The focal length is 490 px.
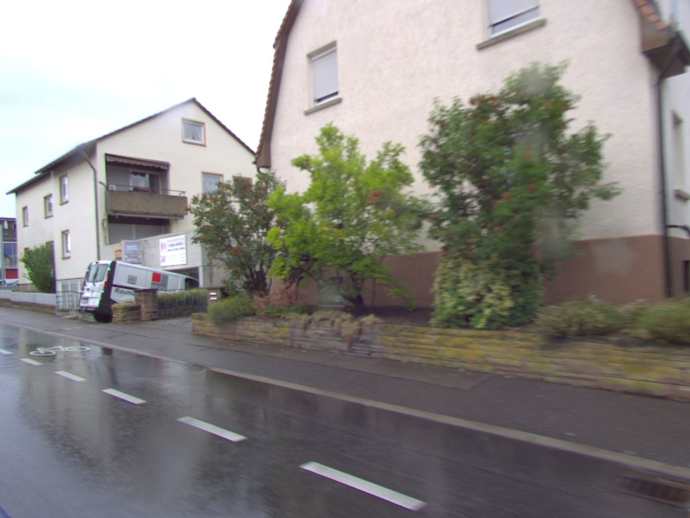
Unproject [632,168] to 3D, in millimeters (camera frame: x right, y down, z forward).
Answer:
(4290, -1309, 7052)

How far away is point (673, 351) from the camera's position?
15.3ft

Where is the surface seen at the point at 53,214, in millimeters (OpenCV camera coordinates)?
(-15855, -2335, 27853)

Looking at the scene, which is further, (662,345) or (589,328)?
(589,328)

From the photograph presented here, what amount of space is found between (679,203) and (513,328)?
131 inches

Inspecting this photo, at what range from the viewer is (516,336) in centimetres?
590

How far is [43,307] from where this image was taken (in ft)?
63.8

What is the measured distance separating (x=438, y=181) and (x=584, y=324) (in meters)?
3.33

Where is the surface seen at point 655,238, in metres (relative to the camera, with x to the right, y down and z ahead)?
(4.47, -0.29, 6.77)

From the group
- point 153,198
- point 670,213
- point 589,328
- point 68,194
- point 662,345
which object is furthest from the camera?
point 68,194

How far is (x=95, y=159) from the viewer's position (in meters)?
23.3

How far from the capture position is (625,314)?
551cm

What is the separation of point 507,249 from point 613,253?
2.32 meters

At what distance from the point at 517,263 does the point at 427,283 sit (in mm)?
3029

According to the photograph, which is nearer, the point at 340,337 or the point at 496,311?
the point at 496,311

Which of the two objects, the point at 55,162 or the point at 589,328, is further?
the point at 55,162

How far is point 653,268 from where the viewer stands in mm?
6831

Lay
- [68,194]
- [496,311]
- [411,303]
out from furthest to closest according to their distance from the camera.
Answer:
[68,194] > [411,303] > [496,311]

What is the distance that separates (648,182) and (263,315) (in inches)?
271

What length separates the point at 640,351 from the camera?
4855 millimetres

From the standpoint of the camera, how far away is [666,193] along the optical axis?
269 inches

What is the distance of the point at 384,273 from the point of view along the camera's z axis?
26.4 feet

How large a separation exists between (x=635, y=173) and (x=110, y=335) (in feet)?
38.0
